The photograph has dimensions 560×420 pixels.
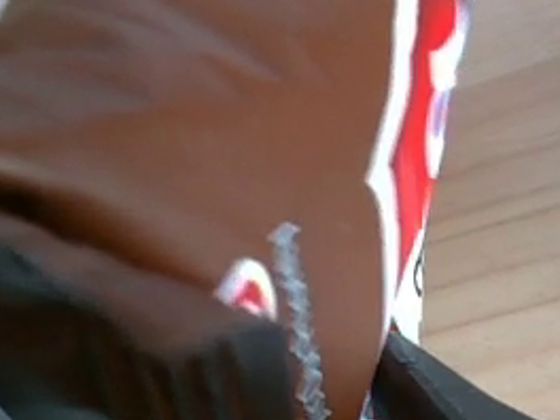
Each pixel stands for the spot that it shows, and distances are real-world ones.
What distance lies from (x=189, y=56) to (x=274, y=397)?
0.125ft

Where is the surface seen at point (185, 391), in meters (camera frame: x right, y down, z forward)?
(-0.009, 0.018, 0.079)

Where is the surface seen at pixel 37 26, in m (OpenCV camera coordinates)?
(-0.027, -0.020, 0.090)

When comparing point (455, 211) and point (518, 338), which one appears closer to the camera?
point (518, 338)

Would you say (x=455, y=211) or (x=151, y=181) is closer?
(x=151, y=181)

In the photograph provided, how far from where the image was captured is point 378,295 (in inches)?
3.94

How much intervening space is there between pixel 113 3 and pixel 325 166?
30 mm

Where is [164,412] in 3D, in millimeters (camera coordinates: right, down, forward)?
(-11, 20, 80)

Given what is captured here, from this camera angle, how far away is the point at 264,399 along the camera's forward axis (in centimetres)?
8.3

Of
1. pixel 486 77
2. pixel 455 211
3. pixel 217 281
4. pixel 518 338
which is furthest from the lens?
pixel 486 77

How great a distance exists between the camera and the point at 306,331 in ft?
0.30

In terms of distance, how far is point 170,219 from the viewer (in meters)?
0.08

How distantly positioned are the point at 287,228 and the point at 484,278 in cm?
13.4

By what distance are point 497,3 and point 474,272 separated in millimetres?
122

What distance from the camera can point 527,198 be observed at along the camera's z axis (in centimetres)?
22.8

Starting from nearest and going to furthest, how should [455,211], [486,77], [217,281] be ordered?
[217,281]
[455,211]
[486,77]

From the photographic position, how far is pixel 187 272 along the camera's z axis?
81 millimetres

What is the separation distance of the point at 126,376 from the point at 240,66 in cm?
3.7

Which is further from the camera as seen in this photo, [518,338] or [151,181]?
[518,338]

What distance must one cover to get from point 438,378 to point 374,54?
49 mm

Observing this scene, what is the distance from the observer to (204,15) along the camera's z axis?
0.312ft

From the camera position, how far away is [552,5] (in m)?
0.28

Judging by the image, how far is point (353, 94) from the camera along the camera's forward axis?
0.10 metres
